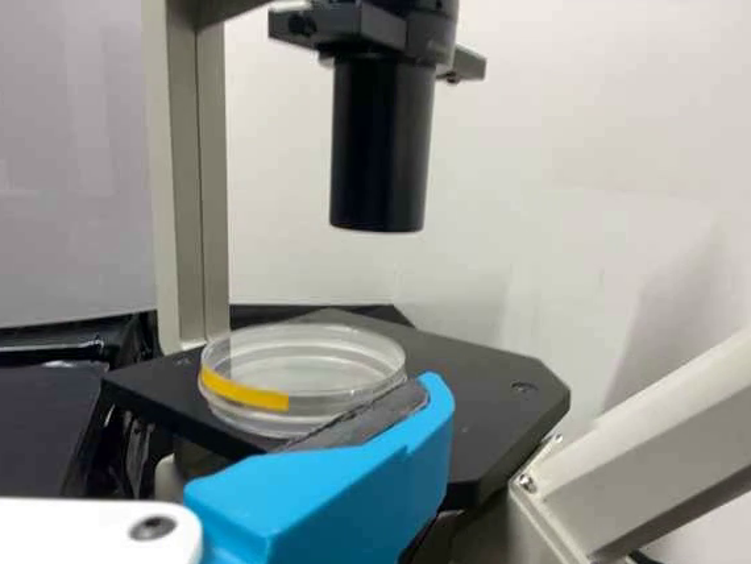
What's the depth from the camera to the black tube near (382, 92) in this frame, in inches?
10.0 in

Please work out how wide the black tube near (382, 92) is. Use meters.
0.044 m

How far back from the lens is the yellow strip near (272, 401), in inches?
9.2 in

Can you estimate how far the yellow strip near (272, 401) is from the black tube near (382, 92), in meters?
0.137 m

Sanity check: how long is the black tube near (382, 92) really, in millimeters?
73 mm

